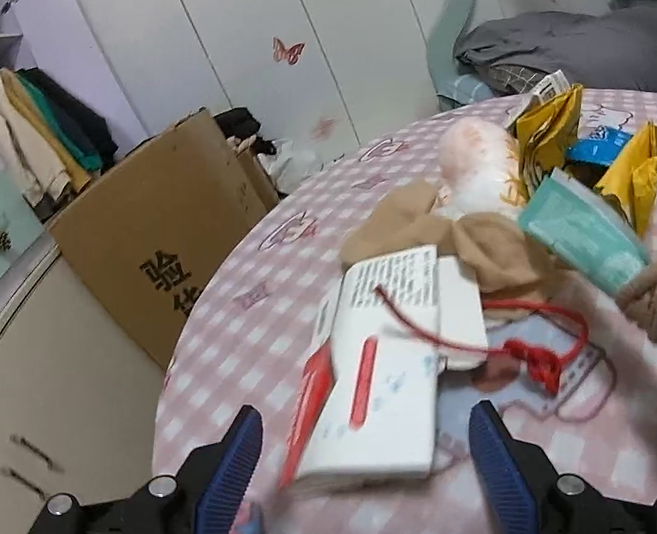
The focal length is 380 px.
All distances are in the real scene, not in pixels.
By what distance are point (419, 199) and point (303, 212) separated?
150 mm

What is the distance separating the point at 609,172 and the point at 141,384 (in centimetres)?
106.1

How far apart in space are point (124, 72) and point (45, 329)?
40.77 inches

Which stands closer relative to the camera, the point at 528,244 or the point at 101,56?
the point at 528,244

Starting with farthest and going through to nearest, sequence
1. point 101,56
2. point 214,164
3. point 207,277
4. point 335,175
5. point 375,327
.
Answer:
1. point 101,56
2. point 207,277
3. point 214,164
4. point 335,175
5. point 375,327

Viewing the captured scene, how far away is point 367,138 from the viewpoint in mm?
1485

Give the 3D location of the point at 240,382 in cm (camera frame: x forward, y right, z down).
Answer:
(18.7, -4.7, 5.9)

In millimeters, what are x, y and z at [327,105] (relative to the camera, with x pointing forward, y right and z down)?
(1399, -13, -637)

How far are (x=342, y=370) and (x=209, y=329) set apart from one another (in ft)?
0.466

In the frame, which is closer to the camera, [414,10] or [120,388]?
[120,388]

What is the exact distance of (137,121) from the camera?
4.083 ft

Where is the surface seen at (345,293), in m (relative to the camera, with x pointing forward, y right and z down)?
(0.166, 0.007, 0.012)

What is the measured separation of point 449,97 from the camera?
133.8 centimetres

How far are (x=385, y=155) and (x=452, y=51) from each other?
1.282 meters

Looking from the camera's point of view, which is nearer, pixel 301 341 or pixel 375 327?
pixel 375 327

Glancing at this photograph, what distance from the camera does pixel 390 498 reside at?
4.17 inches

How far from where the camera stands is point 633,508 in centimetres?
5.1

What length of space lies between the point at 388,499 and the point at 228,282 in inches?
8.44

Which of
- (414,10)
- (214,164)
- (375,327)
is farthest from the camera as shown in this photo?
(414,10)

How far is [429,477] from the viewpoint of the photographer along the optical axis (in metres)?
0.107

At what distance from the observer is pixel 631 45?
71.1cm

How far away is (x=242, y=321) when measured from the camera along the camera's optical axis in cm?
23.3

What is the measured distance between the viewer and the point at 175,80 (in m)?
1.244
